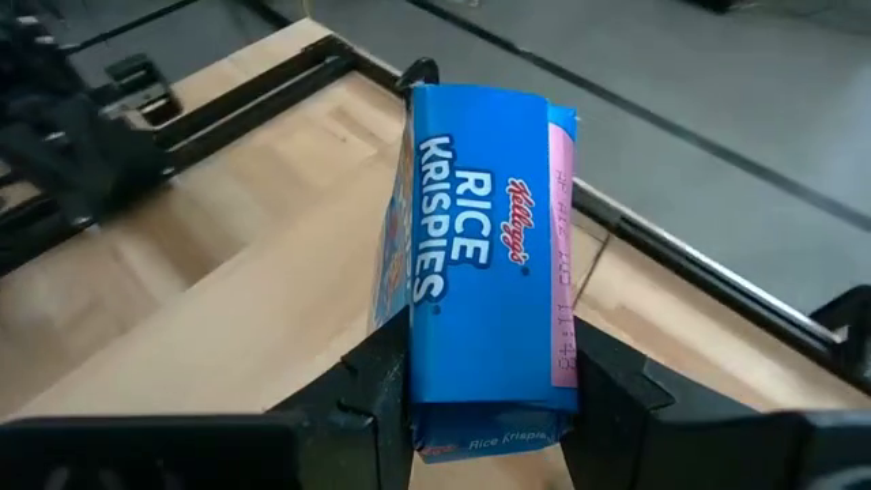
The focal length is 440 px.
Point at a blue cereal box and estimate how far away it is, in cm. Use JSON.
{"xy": [477, 259], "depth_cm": 8.3}
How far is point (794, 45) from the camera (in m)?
2.102
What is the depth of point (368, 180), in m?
0.365
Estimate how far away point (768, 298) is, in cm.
44.0
